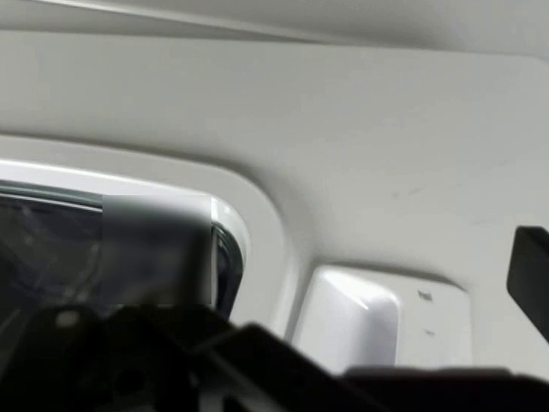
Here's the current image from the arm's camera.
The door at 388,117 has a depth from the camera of 40 cm.
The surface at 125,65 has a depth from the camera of 44 cm.
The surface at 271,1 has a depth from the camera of 49 cm.
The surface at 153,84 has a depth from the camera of 42 cm.
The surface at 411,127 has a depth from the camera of 40 cm.
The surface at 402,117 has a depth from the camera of 40 cm.
